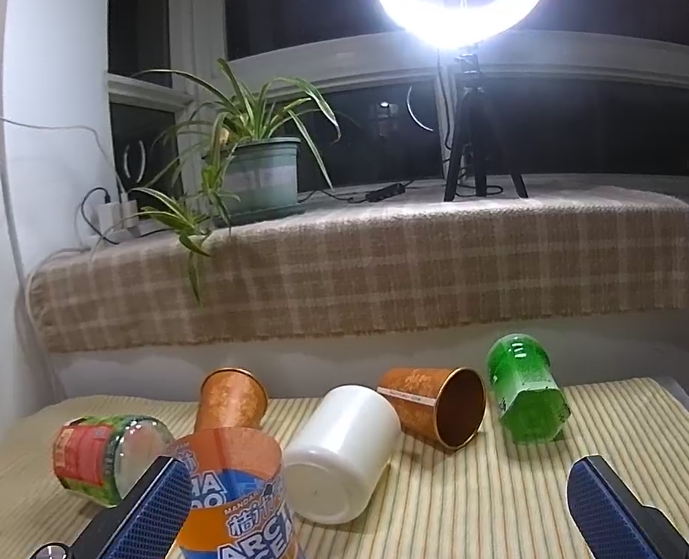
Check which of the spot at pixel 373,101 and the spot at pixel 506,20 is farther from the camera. spot at pixel 373,101
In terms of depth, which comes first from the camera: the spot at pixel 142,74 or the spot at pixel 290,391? spot at pixel 290,391
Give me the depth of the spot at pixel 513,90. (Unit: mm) 1116
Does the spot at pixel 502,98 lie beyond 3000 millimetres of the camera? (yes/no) no
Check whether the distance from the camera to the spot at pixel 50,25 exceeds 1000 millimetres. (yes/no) no
